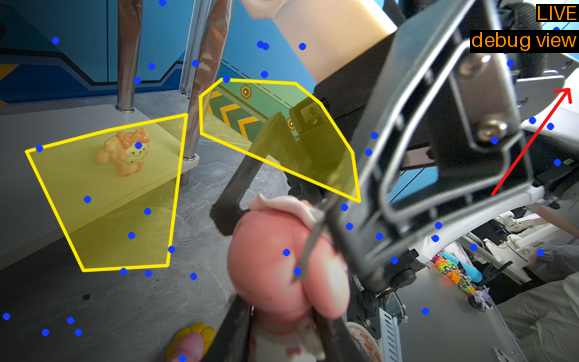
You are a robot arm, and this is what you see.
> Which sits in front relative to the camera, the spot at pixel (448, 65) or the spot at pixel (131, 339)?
The spot at pixel (448, 65) is closer to the camera.
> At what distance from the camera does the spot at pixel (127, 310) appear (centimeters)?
About 25.1 cm from the camera.
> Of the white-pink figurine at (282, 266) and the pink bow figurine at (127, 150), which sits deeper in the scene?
The pink bow figurine is deeper.
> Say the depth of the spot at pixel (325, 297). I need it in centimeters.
6.2 cm or so.
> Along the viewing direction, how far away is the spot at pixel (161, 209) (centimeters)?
Estimated at 36.7 cm.
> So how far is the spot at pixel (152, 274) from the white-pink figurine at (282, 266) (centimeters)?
~30.7 cm
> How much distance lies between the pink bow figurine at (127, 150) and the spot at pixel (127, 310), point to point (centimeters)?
Straight line: 19.1 cm.
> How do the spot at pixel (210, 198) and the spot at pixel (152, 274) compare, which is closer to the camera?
Closer: the spot at pixel (152, 274)
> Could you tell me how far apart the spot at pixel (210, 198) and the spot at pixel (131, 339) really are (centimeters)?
Looks like 24.1 cm.
